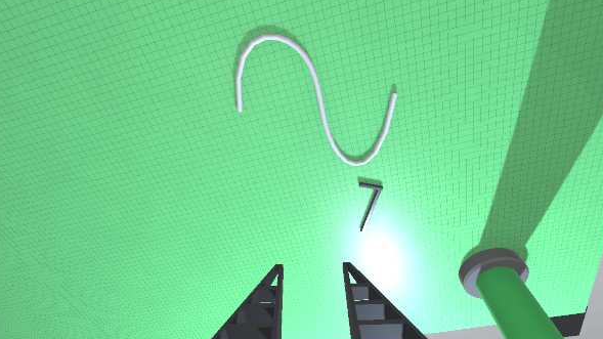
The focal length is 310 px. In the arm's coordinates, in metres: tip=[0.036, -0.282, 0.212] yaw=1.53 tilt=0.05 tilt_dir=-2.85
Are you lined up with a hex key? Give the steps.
Hex key: at (373, 202)
Where the gripper would land: (309, 103)
Error right in the picture ≈ 0.077 m
Error up in the picture ≈ -0.132 m
Picture right, in the arm's axes = (cos(yaw), sin(yaw)) = (cos(1.53), sin(1.53)) = (0.041, 0.999)
Picture up, in the arm's axes = (-sin(yaw), cos(yaw)) = (-0.999, 0.041)
Move = error right × picture right + error up × picture up = 0.077 × (0.041, 0.999) + (-0.132) × (-0.999, 0.041) = (0.135, 0.072) m
New position = tip + move = (0.036, -0.282) + (0.135, 0.072) = (0.171, -0.210) m
Length of the move = √(0.135² + 0.072²) = 0.153 m
Lined up (within 0.02 m)? 0.153 ≥ 0.02, so no
